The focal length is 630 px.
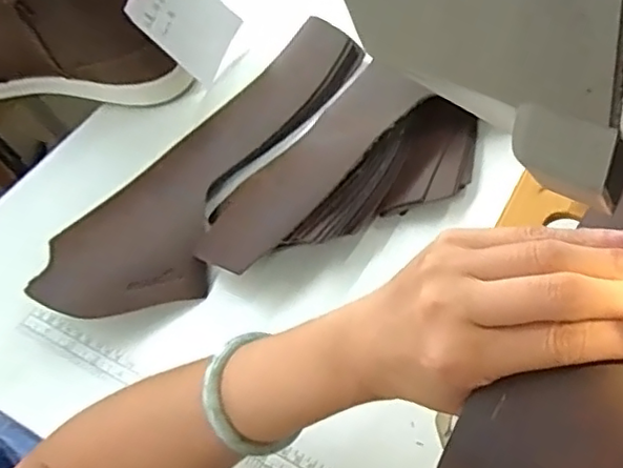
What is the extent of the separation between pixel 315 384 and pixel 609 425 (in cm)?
13.6

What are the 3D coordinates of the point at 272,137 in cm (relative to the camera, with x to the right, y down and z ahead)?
(-2.6, -8.2, 56.4)

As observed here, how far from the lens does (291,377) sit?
297mm

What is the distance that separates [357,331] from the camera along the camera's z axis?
27.2cm

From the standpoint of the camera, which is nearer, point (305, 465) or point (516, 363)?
point (516, 363)

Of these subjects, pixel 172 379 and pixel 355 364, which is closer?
pixel 355 364

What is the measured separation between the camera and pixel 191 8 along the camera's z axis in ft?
1.96

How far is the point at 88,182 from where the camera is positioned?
2.127ft

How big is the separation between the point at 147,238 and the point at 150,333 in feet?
0.24

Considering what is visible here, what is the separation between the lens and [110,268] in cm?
50.3

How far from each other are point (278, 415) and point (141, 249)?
9.31 inches

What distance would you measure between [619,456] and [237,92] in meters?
0.49

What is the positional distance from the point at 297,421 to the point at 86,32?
0.38m

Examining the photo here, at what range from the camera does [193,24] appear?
0.60 m

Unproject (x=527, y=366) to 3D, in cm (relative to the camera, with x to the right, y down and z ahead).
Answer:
(7.6, 4.7, 20.8)

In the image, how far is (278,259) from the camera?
18.53 inches

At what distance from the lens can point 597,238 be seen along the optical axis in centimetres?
22.0

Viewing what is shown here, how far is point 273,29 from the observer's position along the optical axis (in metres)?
0.65

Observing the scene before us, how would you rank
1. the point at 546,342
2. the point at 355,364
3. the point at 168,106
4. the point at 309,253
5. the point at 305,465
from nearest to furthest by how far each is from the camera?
the point at 546,342 < the point at 355,364 < the point at 305,465 < the point at 309,253 < the point at 168,106

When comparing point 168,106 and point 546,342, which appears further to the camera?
point 168,106

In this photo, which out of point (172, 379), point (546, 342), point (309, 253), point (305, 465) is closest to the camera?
point (546, 342)

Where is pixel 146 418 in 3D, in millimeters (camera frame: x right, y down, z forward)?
(-79, 96, 358)

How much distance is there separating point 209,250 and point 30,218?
21.8 cm
